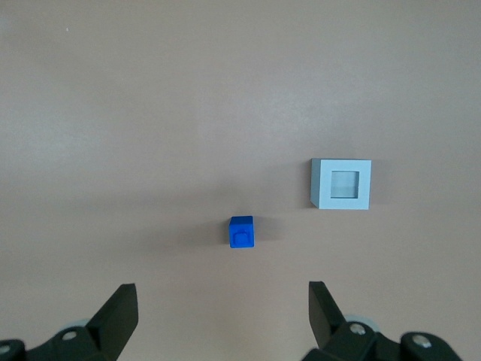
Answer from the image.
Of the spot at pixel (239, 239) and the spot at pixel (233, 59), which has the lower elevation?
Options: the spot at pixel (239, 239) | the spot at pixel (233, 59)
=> the spot at pixel (233, 59)
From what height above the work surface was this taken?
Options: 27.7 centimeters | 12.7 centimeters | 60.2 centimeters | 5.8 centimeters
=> 60.2 centimeters
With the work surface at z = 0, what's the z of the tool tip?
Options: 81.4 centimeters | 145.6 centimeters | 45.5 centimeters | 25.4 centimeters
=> 45.5 centimeters
